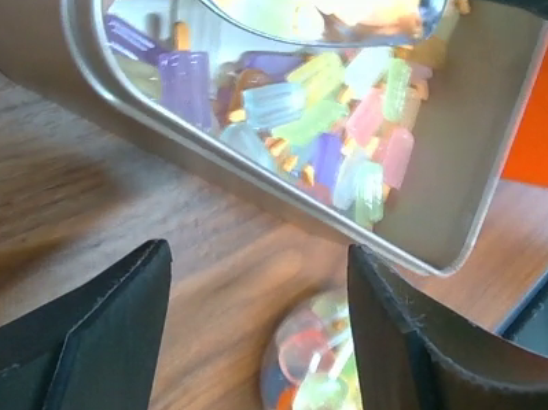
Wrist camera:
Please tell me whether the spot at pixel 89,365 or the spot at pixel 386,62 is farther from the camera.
The spot at pixel 386,62

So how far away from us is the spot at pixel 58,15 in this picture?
4 inches

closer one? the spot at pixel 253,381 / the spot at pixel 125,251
The spot at pixel 125,251

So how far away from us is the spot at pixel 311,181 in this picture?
8 inches

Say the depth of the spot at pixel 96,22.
4 inches

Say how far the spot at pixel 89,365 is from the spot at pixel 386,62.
7 inches

